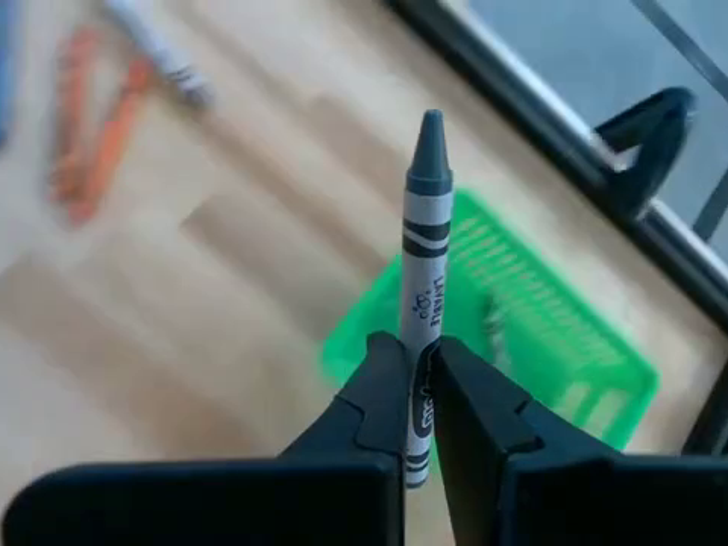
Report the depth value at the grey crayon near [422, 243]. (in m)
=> 0.087 meters
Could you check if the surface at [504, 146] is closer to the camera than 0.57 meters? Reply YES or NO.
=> YES
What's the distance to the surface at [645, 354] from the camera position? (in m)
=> 0.322 meters
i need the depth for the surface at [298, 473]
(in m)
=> 0.034 meters
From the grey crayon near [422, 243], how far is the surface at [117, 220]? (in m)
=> 0.217 meters
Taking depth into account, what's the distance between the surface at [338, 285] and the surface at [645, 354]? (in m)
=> 0.213 meters
